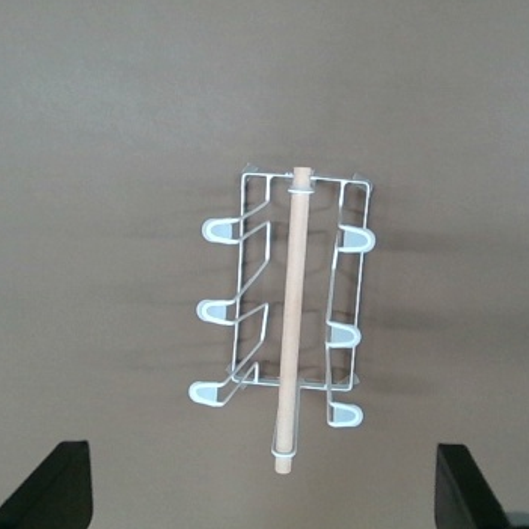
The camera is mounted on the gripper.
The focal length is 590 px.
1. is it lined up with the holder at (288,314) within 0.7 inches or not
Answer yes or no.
yes
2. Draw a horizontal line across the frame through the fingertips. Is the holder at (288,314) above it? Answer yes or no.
yes
